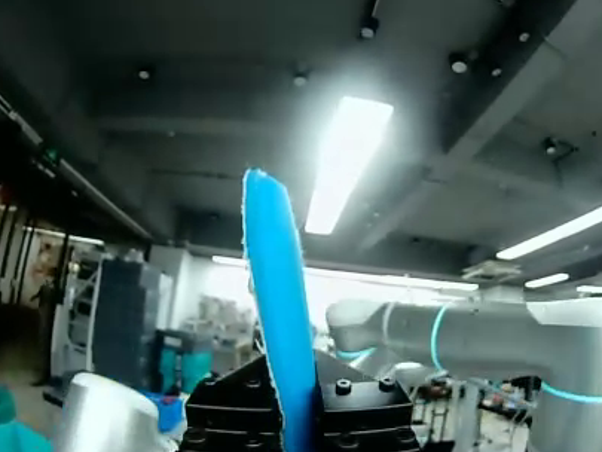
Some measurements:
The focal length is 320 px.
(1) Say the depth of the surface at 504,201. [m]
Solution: Around 2.80 metres.
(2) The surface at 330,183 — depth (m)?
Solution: Around 2.60 metres.
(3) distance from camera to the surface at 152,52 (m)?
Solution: Around 1.91 metres.
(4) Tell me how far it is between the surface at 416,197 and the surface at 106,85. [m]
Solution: Around 3.06 metres.
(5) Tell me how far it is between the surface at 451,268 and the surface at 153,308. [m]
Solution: Around 4.22 metres.
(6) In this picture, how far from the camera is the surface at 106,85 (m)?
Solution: Around 2.23 metres.
